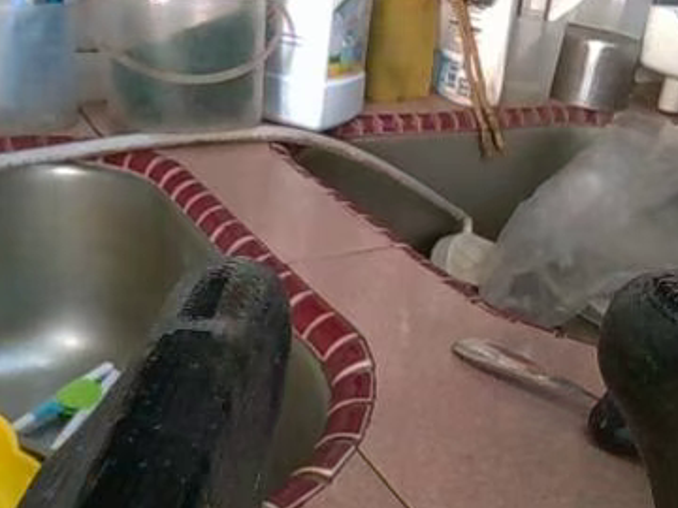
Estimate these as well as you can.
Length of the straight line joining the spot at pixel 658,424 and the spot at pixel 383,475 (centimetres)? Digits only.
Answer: 16.2
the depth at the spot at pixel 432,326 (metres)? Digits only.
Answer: 0.322
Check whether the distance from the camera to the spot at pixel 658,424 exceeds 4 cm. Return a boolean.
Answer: true
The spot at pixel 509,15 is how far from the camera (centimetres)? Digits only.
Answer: 63.5
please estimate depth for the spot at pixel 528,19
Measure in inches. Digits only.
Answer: 26.0
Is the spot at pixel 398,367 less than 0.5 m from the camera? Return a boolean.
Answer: true
